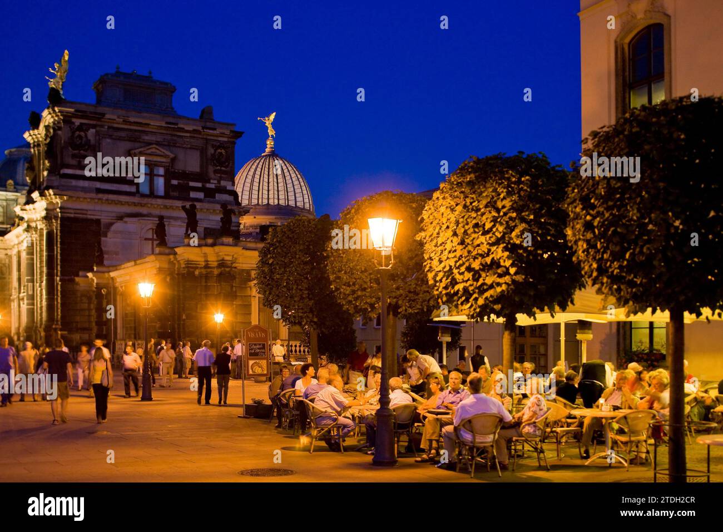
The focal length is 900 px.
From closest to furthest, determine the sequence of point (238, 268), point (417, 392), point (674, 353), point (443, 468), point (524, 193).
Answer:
point (674, 353)
point (443, 468)
point (524, 193)
point (417, 392)
point (238, 268)

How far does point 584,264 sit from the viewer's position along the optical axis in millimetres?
12352

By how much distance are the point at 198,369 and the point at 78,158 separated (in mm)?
39671

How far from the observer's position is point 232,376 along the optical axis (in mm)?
40094

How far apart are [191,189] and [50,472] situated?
54368mm

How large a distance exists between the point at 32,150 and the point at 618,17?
53.7 metres

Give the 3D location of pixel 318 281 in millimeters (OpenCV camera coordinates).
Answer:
(-1569, 564, 33250)

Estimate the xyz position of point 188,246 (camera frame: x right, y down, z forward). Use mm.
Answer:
(-8089, -922, 42094)

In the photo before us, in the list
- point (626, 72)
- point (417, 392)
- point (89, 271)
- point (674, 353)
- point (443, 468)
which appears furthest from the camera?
point (89, 271)

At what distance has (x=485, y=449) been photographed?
14.2 metres

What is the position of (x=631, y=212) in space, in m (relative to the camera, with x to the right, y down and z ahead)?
(3.35, -0.66, 11.20)

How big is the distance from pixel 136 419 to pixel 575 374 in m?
10.7

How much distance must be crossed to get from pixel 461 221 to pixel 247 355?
369 inches

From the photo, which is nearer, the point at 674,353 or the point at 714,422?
the point at 674,353

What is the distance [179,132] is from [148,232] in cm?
786

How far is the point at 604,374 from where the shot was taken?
730 inches

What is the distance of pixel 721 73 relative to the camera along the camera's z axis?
22.8 m

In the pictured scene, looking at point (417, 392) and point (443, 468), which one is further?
point (417, 392)

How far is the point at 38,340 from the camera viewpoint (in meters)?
63.0

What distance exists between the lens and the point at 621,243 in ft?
37.5

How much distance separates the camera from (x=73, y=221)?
2430 inches

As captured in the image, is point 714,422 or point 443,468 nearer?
point 443,468

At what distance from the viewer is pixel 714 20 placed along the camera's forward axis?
75.7 ft
